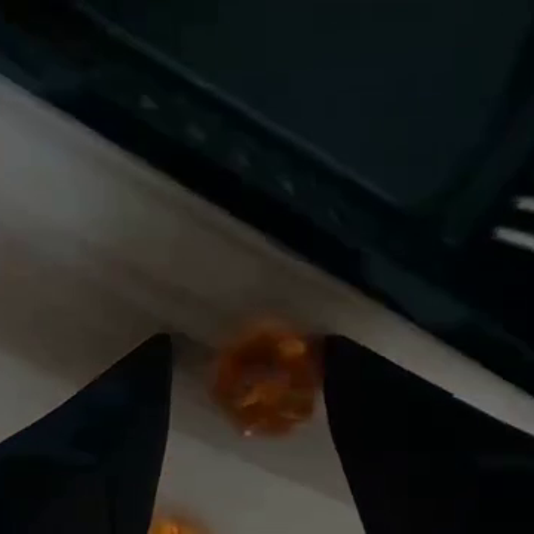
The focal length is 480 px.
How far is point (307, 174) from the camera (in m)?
0.10
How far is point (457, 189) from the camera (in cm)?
10.0
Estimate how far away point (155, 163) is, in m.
0.10
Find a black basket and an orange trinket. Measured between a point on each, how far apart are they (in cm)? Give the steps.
Black basket: pixel (417, 103), depth ≈ 9.7 cm
Orange trinket: pixel (267, 380), depth ≈ 10.6 cm
Gap in the image plane ≈ 6.5 cm
Depth gap = 10.6 - 9.7 = 0.9 cm
Total distance = √(gap in the image plane² + depth gap²) = √(6.5² + 0.9²) = 6.6 cm
